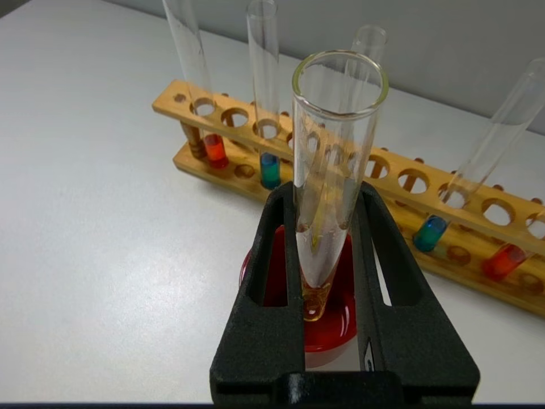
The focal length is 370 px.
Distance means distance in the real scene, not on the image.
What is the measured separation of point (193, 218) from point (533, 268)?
299 mm

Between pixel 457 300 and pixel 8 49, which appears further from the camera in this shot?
pixel 8 49

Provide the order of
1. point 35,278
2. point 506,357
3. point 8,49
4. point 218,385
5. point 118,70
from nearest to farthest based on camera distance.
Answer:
point 218,385
point 506,357
point 35,278
point 118,70
point 8,49

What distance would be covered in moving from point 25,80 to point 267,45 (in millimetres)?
402

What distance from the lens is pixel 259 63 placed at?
9.13 inches

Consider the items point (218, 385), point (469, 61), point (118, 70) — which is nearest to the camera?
point (218, 385)

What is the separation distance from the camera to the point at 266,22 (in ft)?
0.685

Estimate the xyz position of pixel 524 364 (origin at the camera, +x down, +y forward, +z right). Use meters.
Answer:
(0.122, 0.268, 0.192)

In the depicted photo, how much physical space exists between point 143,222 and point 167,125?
128 mm

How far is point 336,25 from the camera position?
427mm

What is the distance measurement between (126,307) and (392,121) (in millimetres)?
330

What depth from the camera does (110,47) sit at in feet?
1.686

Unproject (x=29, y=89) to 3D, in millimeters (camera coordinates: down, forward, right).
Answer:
(-141, 466, -296)

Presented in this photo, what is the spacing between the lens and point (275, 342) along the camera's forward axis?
8.5cm

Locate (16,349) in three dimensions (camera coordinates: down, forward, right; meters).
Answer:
(0.111, 0.290, -0.196)

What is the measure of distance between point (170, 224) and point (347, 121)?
0.285 metres

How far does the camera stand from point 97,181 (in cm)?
38.1

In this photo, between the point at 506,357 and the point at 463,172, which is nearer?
the point at 463,172

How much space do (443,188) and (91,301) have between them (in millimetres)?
291

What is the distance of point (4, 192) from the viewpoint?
0.376 metres

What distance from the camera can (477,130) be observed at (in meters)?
0.403

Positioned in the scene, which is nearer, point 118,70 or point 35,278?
point 35,278

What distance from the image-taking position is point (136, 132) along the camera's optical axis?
0.419 m
